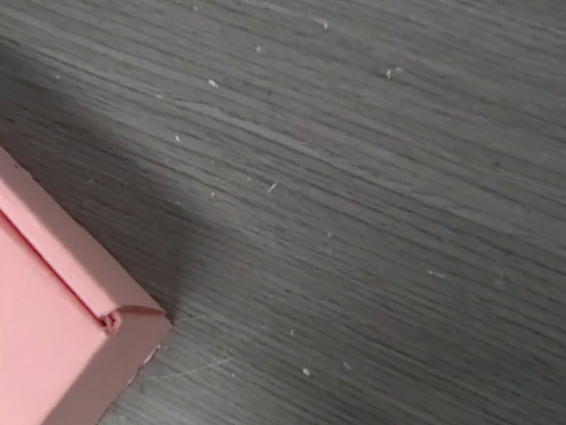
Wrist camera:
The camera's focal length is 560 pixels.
Tell me the distance from the viewpoint to point 119,101. Use centimetres. 17.9 cm
What's the camera's distance to point 369,365, in centimetres? 15.9 cm
For the log: distance between point 119,101 and point 555,249, in centimetres? 13.6 cm
In this photo, does point 178,395 lie less than 7 cm from the point the shot was taken from? no
Find the real distance, not the image one, between point 369,365 and point 548,194. Use centimetres. 6.7 cm
Depth estimate for point 548,194, please. Use centimetres. 16.2 cm
Estimate how far point 178,395 lies from point 353,224 in the physical scene. Use centimetres. 7.0 cm
Point 512,26 is how far from the camera, in centimetres? 17.0 cm
